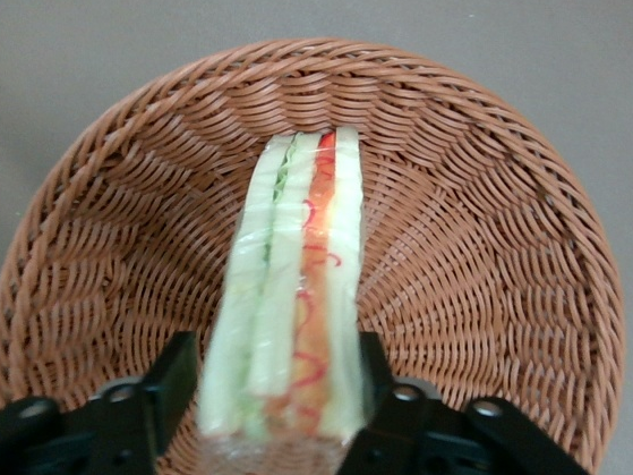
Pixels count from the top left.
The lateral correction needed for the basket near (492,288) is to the right.
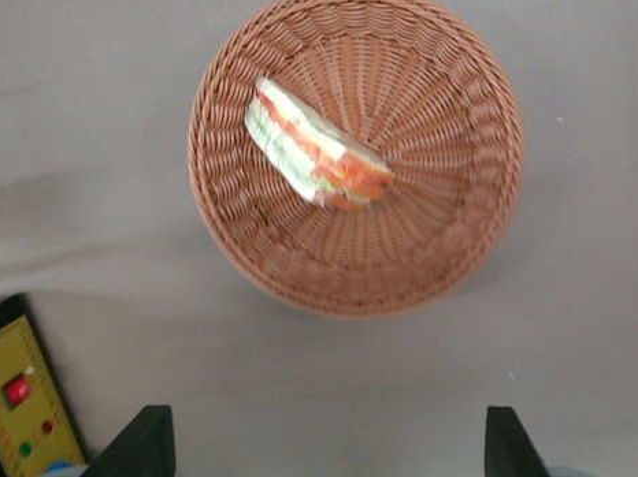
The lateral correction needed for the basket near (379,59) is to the right.
